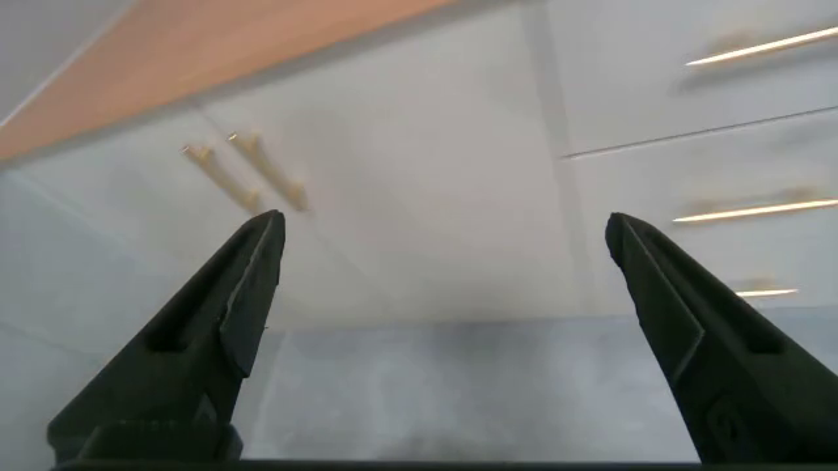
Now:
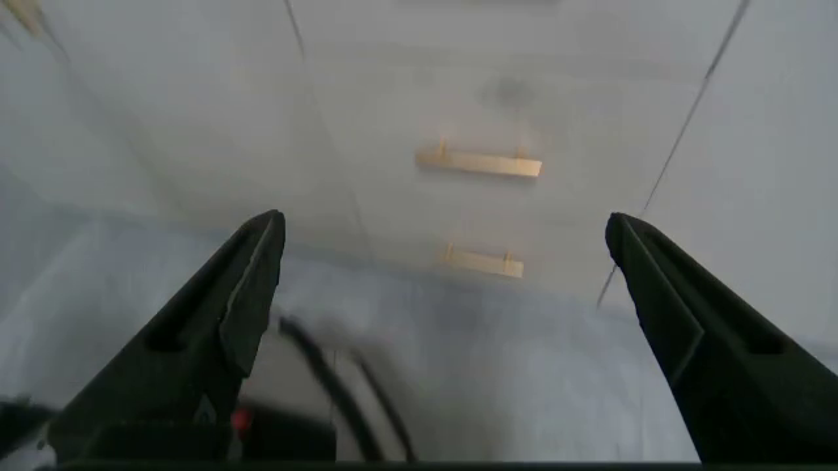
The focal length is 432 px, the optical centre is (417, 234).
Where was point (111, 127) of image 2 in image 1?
[344, 271]
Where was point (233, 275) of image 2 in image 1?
on the gripper
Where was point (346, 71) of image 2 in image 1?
[617, 170]
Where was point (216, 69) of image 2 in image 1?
[475, 201]
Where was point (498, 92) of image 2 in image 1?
[785, 146]
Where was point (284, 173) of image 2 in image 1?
[517, 266]
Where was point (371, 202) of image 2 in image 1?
[606, 269]
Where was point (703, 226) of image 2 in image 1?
out of view
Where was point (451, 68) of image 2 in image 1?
[736, 140]
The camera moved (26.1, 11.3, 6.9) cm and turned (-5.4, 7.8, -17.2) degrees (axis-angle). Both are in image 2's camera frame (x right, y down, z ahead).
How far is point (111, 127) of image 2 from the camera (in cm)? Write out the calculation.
In image 1: (344, 271)
Lens distortion: small
Corrected for the turn = (344, 271) rotated by (5.4, -7.8, 17.2) degrees = (281, 198)
Disparity in x = 281 - 111 = 170 px
Pixels from centre = 281 - 417 = -136 px
Depth = (focal length × move right - pixels from centre × move ahead) / disparity = (432 × 26.1 - (-136) × 6.9) / 170 = (11275.2 - (-938.4)) / 170 = 12213.6 / 170 = 71.8 cm
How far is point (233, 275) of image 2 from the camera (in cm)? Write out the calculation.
In image 1: it moves with the camera, so can't triangulate
Depth by eye ≈ 10.1 cm
